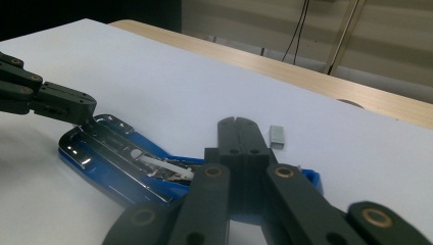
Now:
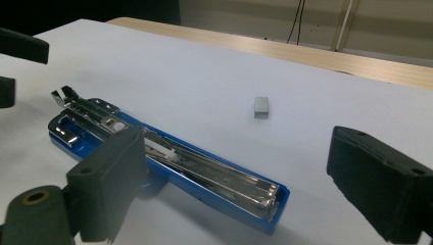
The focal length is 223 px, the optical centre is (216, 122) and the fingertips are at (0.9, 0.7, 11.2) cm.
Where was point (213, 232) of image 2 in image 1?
out of view
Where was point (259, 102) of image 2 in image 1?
[275, 132]
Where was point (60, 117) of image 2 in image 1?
[72, 134]
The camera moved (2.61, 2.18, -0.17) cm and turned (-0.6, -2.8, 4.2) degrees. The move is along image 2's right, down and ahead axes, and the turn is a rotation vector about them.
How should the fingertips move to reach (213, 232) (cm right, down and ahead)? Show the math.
Same point in image 1: out of view, so can't triangulate
Depth by eye: about 13.5 cm
Right of the camera = (x - centre x) * depth / focal length = (213 - 216) * 13.5 / 223 = -0.2 cm
Down from the camera = (y - centre y) * depth / focal length = (232 - 122) * 13.5 / 223 = 6.7 cm
Offset = (right, down, depth) - fingertips = (-0.2, 6.7, 13.5) - (0.9, 0.7, 11.2) = (-1.1, 6.0, 2.3) cm
Would closing now pinch that exact spot? no
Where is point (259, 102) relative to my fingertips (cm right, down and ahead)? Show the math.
Same point in image 1: (275, 132)
Lens distortion: small
With the camera's turn undone = (275, 132) rotated by (0.6, 2.8, -4.2) degrees = (287, 125)
Parallax in x = 287 - 259 = 28 px
Pixels from centre = 287 - 216 = 71 px
Depth = (focal length * move right - pixels from centre * move ahead) / parallax = (223 * 2.61 - 71 * (-0.17)) / 28 = (582.03 - (-12.07)) / 28 = 594.1 / 28 = 21.2 cm
Right of the camera: about 4.2 cm
Down from the camera: about -1.8 cm
Offset = (right, down, depth) - fingertips = (4.2, -1.8, 21.2) - (0.9, 0.7, 11.2) = (3.3, -2.5, 10.0) cm
Would closing now pinch that exact spot? no
